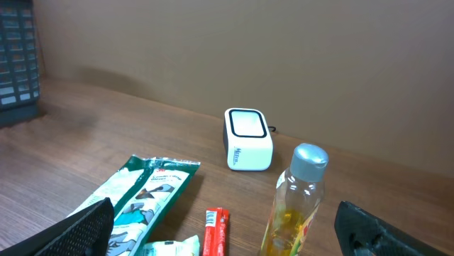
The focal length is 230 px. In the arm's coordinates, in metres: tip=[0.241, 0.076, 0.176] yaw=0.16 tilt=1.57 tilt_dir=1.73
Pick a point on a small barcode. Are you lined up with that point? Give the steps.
Small barcode: pixel (211, 213)
Spot straight below the gripper: below the picture
Error right in the picture ≈ 0.001 m
Error up in the picture ≈ 0.177 m
Picture right, in the arm's axes = (cos(yaw), sin(yaw)) = (cos(0.16), sin(0.16)) = (0.987, 0.159)
Picture up, in the arm's axes = (-sin(yaw), cos(yaw)) = (-0.159, 0.987)
Move = error right * picture right + error up * picture up = 0.001 * (0.987, 0.159) + 0.177 * (-0.159, 0.987) = (-0.027, 0.175) m
New position = tip + move = (0.241, 0.076) + (-0.027, 0.175) = (0.214, 0.251) m
Length of the move = sqrt((-0.027)^2 + 0.175^2) = 0.177 m
Lined up (within 0.02 m)? 0.177 >= 0.02, so no
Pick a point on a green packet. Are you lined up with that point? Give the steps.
Green packet: pixel (144, 188)
Spot straight below the gripper: below the picture
Error right in the picture ≈ -0.102 m
Error up in the picture ≈ 0.203 m
Picture right, in the arm's axes = (cos(yaw), sin(yaw)) = (cos(0.16), sin(0.16)) = (0.987, 0.159)
Picture up, in the arm's axes = (-sin(yaw), cos(yaw)) = (-0.159, 0.987)
Move = error right * picture right + error up * picture up = -0.102 * (0.987, 0.159) + 0.203 * (-0.159, 0.987) = (-0.133, 0.184) m
New position = tip + move = (0.241, 0.076) + (-0.133, 0.184) = (0.108, 0.260) m
Length of the move = sqrt((-0.133)^2 + 0.184^2) = 0.227 m
Lined up (within 0.02 m)? 0.227 >= 0.02, so no
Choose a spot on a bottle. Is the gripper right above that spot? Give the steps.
Bottle: pixel (300, 185)
Spot straight below the gripper: below the picture
Error right in the picture ≈ 0.075 m
Error up in the picture ≈ 0.097 m
Picture right, in the arm's axes = (cos(yaw), sin(yaw)) = (cos(0.16), sin(0.16)) = (0.987, 0.159)
Picture up, in the arm's axes = (-sin(yaw), cos(yaw)) = (-0.159, 0.987)
Move = error right * picture right + error up * picture up = 0.075 * (0.987, 0.159) + 0.097 * (-0.159, 0.987) = (0.059, 0.108) m
New position = tip + move = (0.241, 0.076) + (0.059, 0.108) = (0.300, 0.184) m
Length of the move = sqrt(0.059^2 + 0.108^2) = 0.123 m
Lined up (within 0.02 m)? 0.123 >= 0.02, so no
